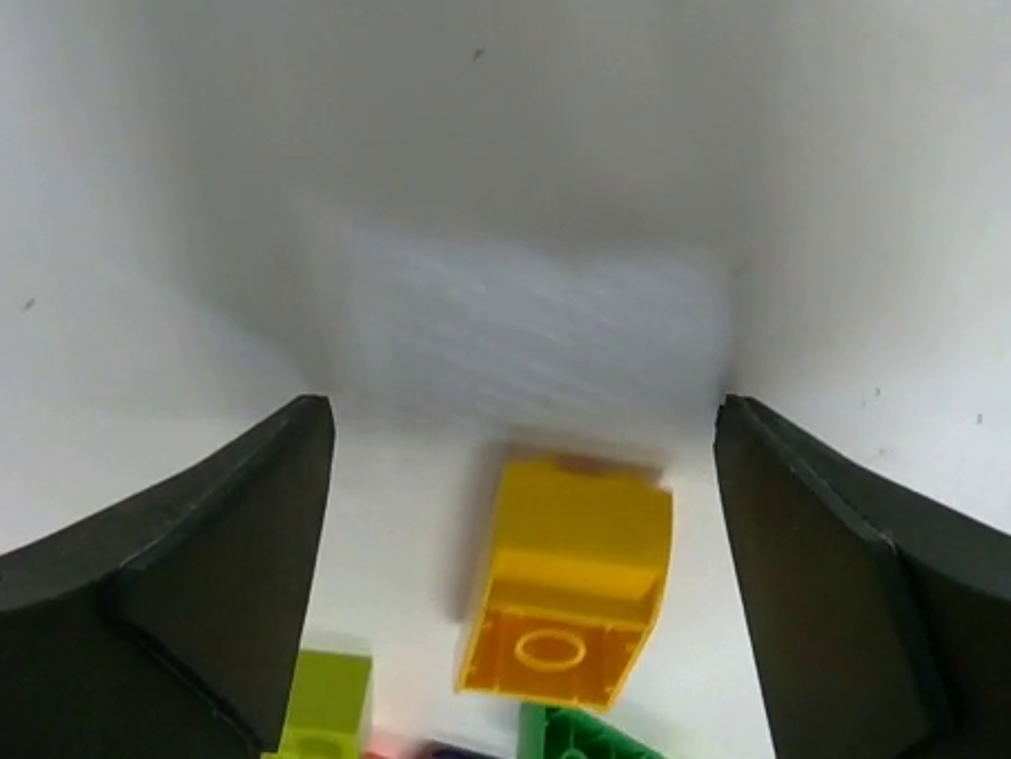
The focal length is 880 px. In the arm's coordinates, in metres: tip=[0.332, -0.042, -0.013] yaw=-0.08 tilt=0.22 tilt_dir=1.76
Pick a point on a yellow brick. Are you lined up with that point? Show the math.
Yellow brick: at (566, 582)
Spot straight below the gripper: (523, 395)
Offset right in the image ≈ 0.008 m
Offset up in the image ≈ -0.027 m
Image right, in the arm's axes = (cos(yaw), sin(yaw)) = (cos(-0.08), sin(-0.08)) = (0.997, -0.080)
Image up, in the arm's axes = (-sin(yaw), cos(yaw)) = (0.080, 0.997)
Move = offset right × image right + offset up × image up = 0.008 × (0.997, -0.080) + (-0.027) × (0.080, 0.997) = (0.006, -0.028) m
Target = tip + move = (0.332, -0.042) + (0.006, -0.028) = (0.338, -0.070) m
Distance to move = √(0.006² + (-0.028)²) = 0.029 m
Lined up (within 0.02 m)? 0.029 ≥ 0.02, so no
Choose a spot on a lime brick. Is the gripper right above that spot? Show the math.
Lime brick: at (317, 726)
Spot straight below the gripper: (523, 395)
Offset right in the image ≈ -0.047 m
Offset up in the image ≈ -0.089 m
Image right, in the arm's axes = (cos(yaw), sin(yaw)) = (cos(-0.08), sin(-0.08)) = (0.997, -0.080)
Image up, in the arm's axes = (-sin(yaw), cos(yaw)) = (0.080, 0.997)
Move = offset right × image right + offset up × image up = -0.047 × (0.997, -0.080) + (-0.089) × (0.080, 0.997) = (-0.054, -0.085) m
Target = tip + move = (0.332, -0.042) + (-0.054, -0.085) = (0.278, -0.127) m
Distance to move = √((-0.054)² + (-0.085)²) = 0.101 m
Lined up (within 0.02 m)? 0.101 ≥ 0.02, so no
